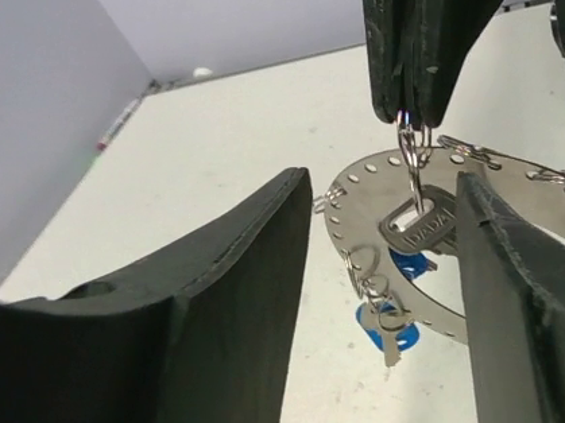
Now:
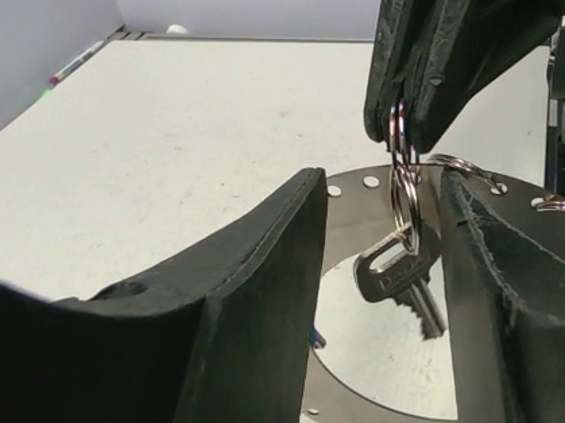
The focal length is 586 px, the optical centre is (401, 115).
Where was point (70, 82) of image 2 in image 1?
[116, 145]
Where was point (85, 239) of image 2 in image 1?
hidden
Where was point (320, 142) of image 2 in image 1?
[350, 148]
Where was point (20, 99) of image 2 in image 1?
[75, 171]
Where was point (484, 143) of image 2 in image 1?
[509, 113]
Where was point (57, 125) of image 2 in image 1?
[110, 188]
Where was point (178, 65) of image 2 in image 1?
[208, 105]
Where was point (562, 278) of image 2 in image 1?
on the gripper
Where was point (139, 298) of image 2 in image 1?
on the gripper
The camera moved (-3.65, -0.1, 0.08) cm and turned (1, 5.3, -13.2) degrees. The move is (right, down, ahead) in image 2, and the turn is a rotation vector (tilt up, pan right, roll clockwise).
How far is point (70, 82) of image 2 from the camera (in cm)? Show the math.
Match in image 1: (116, 145)
Lens distortion: small
With the camera's turn undone = (116, 145) rotated by (-1, -5.3, 13.2) degrees = (46, 81)
Parallax in x = 46 - 70 = -24 px
Pixels from centre = 46 - 401 = -355 px
Depth = (focal length × move right - pixels from centre × move ahead) / parallax = (586 × (-3.65) - (-355) × 0.08) / (-24) = (-2138.9 - (-28.4)) / (-24) = -2110.5 / (-24) = 87.9 cm
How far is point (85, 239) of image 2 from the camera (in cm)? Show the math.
Match in image 1: hidden, so can't triangulate
Depth by eye ≈ 58.4 cm
